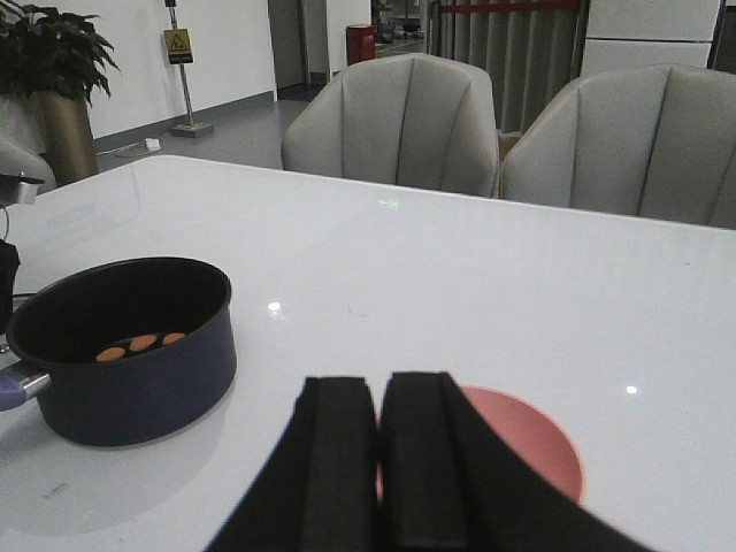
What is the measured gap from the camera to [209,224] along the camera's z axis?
0.847m

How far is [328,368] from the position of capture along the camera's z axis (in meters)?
0.528

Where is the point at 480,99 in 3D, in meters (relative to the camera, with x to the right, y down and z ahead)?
(0.232, -0.328, 1.142)

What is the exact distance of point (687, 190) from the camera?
102.0 cm

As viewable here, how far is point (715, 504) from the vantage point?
38.4 centimetres

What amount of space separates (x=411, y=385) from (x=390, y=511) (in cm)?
3.0

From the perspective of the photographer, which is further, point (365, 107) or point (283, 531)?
point (365, 107)

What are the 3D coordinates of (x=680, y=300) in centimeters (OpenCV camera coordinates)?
(34.2, 4.1, 61.9)

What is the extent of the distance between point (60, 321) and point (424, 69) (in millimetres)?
955

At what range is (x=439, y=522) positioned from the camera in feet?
0.261

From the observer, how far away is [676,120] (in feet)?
3.377

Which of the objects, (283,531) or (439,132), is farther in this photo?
(439,132)

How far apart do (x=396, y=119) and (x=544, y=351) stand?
0.835 m

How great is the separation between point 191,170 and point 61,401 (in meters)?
0.724

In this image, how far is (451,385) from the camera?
0.111 meters

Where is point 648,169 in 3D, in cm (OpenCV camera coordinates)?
(53.0, -17.5, 106.9)

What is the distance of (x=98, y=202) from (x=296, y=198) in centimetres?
32.6

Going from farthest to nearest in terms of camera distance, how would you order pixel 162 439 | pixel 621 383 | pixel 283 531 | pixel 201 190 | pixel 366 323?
pixel 201 190
pixel 366 323
pixel 621 383
pixel 162 439
pixel 283 531

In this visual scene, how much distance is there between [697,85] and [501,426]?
90.1cm

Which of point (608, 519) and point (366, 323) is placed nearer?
point (608, 519)

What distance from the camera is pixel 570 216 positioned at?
83.2 centimetres

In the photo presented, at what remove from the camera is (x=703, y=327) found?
573 mm

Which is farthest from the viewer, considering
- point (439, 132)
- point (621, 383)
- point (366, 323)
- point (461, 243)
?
point (439, 132)
